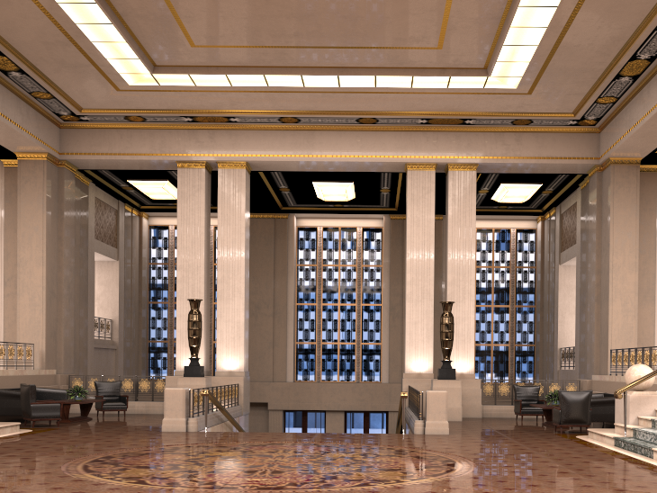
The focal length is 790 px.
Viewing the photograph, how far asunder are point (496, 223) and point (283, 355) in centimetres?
856

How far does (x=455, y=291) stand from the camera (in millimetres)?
19854

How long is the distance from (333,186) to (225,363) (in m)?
6.28

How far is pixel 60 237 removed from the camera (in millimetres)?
20665

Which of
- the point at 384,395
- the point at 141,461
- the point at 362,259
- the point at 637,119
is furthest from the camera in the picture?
the point at 362,259

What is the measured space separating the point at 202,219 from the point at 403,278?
858 centimetres

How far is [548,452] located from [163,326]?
18.6 metres

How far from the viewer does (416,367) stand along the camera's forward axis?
1963 centimetres

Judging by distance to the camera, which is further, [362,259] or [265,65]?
[362,259]

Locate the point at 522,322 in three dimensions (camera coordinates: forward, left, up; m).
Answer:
(26.88, -6.65, -2.57)

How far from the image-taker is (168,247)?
27983 millimetres

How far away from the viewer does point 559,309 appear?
958 inches

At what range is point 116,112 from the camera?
20.0m

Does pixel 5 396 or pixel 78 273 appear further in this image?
pixel 78 273

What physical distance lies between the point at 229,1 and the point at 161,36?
7.03 feet

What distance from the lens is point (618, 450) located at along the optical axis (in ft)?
37.9

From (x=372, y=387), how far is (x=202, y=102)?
11.2 m

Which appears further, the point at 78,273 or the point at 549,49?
the point at 78,273

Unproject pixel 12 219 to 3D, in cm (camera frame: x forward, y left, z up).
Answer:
(2079, 795, 61)

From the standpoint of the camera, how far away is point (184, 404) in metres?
14.6

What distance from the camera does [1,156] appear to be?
20736 millimetres

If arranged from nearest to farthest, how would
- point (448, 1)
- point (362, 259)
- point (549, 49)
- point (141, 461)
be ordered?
1. point (141, 461)
2. point (448, 1)
3. point (549, 49)
4. point (362, 259)

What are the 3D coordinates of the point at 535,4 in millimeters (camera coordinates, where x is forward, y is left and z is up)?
(13857, -3454, 3990)
